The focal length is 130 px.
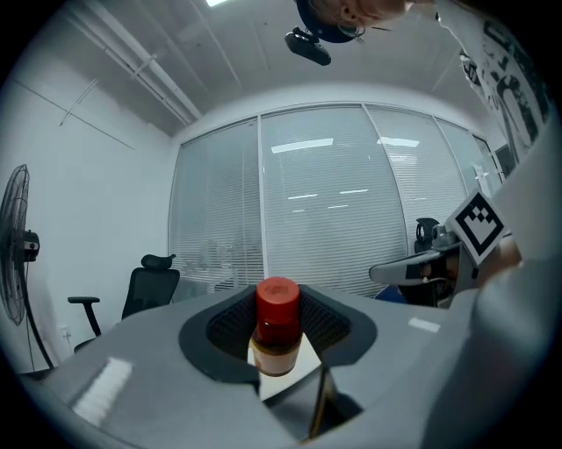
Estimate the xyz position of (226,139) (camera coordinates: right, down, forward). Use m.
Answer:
(-0.563, -0.897, 1.219)

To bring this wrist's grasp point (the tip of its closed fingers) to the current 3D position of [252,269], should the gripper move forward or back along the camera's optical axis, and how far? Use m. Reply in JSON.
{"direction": "forward", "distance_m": 0.872}

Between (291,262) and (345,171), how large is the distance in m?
0.836

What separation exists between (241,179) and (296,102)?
1.074 metres

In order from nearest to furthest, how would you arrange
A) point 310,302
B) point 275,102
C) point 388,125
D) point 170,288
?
point 310,302 < point 170,288 < point 388,125 < point 275,102

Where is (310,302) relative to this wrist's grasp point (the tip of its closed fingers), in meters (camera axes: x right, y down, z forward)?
(0.013, 0.001, -0.027)

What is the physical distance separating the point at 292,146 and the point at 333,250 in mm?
937

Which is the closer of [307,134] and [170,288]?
[170,288]

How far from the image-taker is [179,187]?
124.5 cm

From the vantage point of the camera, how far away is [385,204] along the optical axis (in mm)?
872

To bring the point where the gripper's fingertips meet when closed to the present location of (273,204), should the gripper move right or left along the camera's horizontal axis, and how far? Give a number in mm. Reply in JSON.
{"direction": "left", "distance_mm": 58}

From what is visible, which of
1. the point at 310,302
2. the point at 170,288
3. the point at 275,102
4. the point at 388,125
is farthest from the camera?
the point at 275,102

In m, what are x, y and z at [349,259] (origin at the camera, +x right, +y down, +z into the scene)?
(0.496, 0.254, 0.872)

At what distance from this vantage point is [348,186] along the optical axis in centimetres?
94.4

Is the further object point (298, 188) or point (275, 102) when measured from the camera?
point (275, 102)

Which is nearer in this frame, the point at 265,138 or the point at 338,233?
the point at 338,233

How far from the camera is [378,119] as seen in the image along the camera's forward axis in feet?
3.148

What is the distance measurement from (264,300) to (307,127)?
141.0 centimetres

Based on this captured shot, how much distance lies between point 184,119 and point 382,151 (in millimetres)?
2384

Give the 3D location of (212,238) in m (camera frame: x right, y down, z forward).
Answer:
(-0.583, 0.125, 1.080)

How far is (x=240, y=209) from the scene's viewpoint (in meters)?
1.070

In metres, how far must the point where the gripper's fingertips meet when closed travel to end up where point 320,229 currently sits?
0.876

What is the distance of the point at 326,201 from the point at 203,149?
142.1cm

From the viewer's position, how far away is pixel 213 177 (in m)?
1.170

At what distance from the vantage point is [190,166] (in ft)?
4.137

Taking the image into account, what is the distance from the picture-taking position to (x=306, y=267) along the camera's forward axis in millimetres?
917

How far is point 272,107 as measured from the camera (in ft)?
3.872
